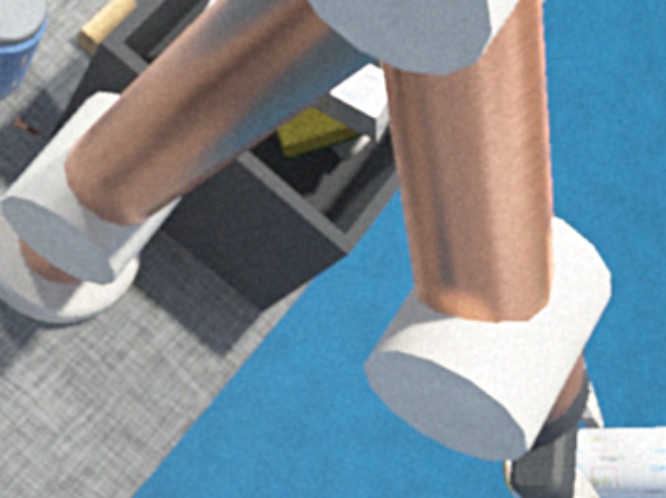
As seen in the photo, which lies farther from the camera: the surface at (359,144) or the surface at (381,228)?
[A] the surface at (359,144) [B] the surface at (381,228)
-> B
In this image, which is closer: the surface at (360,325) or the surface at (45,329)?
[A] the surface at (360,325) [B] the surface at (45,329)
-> B
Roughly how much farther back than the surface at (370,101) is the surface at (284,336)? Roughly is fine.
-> 3 ft
